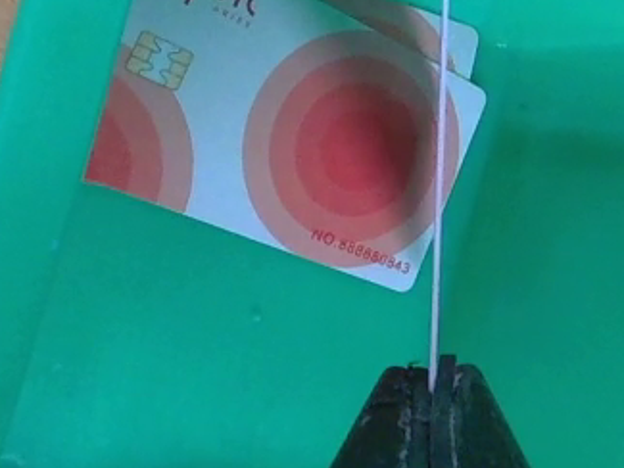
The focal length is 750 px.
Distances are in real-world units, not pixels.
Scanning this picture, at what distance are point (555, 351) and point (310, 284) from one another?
5.9 cm

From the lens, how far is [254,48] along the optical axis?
0.523ft

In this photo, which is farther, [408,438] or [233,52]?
[233,52]

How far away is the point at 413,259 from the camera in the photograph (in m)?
0.184

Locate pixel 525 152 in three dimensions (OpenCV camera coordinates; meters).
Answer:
(0.051, -0.019, 0.173)

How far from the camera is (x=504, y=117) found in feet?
0.603

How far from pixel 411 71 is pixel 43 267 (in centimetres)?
10.8

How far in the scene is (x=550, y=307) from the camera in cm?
15.4

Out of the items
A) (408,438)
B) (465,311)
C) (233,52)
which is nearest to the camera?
(408,438)

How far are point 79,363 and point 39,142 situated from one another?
9.1 cm

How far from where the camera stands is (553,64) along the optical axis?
0.169 metres

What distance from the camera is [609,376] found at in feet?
0.445

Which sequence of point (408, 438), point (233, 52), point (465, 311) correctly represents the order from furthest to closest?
point (465, 311) → point (233, 52) → point (408, 438)

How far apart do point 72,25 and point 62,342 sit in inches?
3.79

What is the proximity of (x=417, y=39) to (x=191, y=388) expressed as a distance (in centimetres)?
9.4

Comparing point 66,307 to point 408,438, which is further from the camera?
point 66,307

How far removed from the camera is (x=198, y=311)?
173mm

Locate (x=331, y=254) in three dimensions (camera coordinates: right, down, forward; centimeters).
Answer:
(0.5, 0.4, 17.6)

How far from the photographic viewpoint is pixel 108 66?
85mm

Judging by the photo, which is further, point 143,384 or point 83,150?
point 143,384

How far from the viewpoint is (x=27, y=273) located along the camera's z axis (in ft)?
0.286

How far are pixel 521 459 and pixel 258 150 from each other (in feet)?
0.352

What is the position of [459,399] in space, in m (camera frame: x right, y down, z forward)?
(0.016, 0.018, 0.082)
